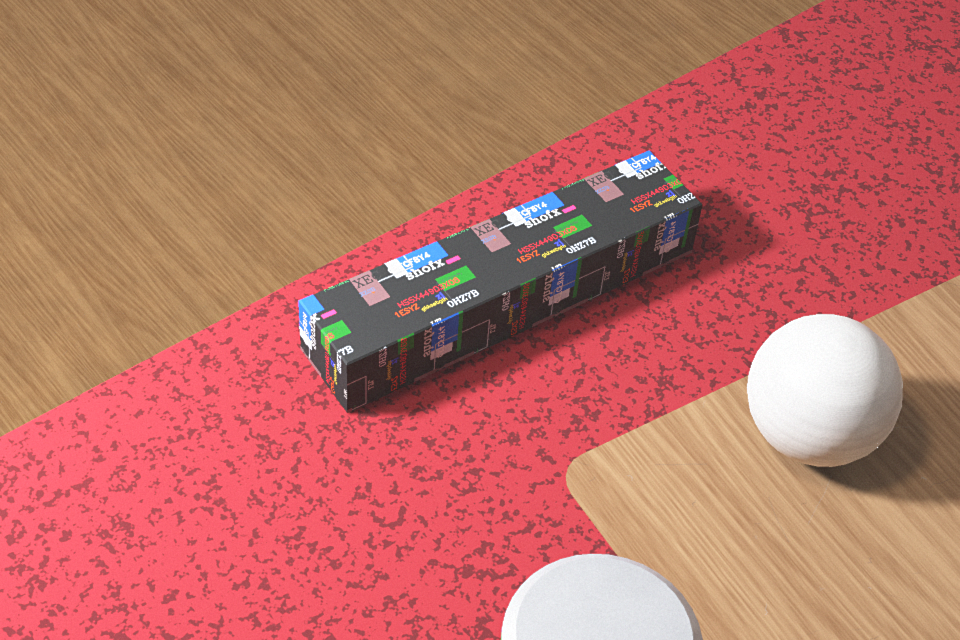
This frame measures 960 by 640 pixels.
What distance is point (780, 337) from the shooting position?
2.295 ft

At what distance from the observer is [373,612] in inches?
26.18

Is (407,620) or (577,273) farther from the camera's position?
(577,273)

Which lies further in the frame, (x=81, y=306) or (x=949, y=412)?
(x=81, y=306)

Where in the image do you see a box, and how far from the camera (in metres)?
[496, 279], 0.739 metres

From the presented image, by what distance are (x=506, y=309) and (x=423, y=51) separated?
1.610 m

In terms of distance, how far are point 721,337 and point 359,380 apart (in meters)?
0.178

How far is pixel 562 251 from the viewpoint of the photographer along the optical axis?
0.753 meters

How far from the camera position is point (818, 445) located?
2.253 feet

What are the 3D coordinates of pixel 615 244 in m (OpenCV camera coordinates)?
(0.064, -0.035, 0.760)

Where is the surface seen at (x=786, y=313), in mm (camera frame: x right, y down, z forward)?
(148, -3, 784)

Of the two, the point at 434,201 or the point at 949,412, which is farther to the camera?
the point at 434,201

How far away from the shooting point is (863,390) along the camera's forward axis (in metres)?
0.678

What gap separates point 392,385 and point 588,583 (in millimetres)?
218

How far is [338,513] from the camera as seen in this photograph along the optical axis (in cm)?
69.5

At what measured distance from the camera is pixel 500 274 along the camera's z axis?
742mm

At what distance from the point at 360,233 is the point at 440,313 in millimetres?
1357

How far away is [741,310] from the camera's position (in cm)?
78.4
